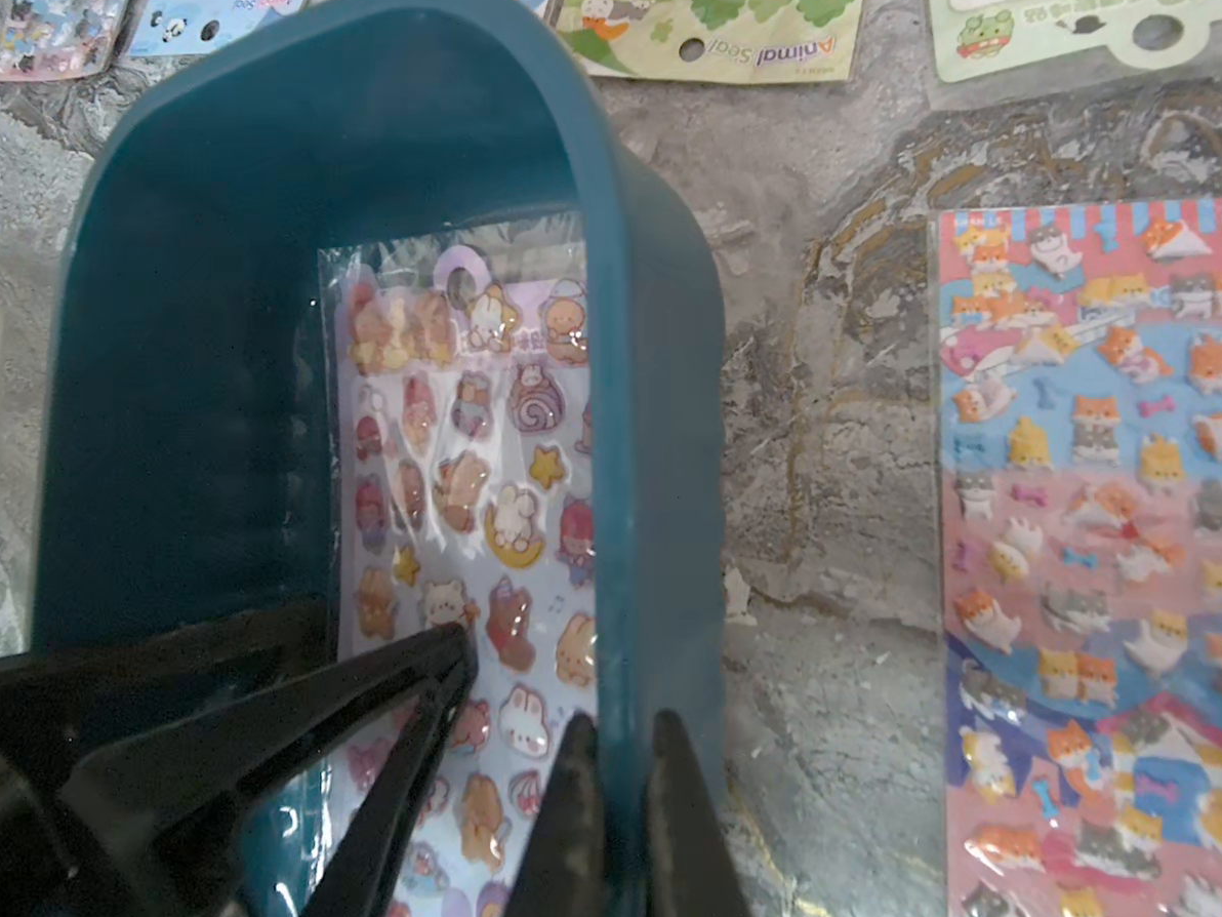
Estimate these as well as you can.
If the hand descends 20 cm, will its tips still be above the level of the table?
no

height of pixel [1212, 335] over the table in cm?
0.0 cm

